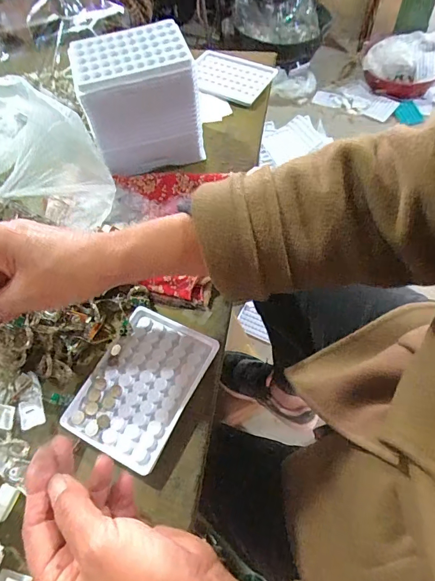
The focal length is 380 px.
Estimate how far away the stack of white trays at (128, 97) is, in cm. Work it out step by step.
Endpoints: (121, 30), (149, 172)
Physical size ≈ 17.3 cm
Size in pixels = sqrt((149 - 121)^2 + (172 - 30)^2) = 145 px
Distance from the camera = focal length * physical size / size in pixels = 380 * 17.3 / 145 = 45.3 cm
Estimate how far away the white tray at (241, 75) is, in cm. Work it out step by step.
Endpoints: (195, 59), (272, 82)
Physical size ≈ 12.4 cm
Size in pixels = sqrt((272 - 195)^2 + (82 - 59)^2) = 80 px
Distance from the camera = focal length * physical size / size in pixels = 380 * 12.4 / 80 = 58.9 cm
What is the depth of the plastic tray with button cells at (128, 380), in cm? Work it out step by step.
Endpoints: (173, 320), (101, 452)
Physical size ≈ 13.9 cm
Size in pixels = sqrt((173 - 101)^2 + (452 - 320)^2) = 150 px
Distance from the camera = focal length * physical size / size in pixels = 380 * 13.9 / 150 = 35.2 cm
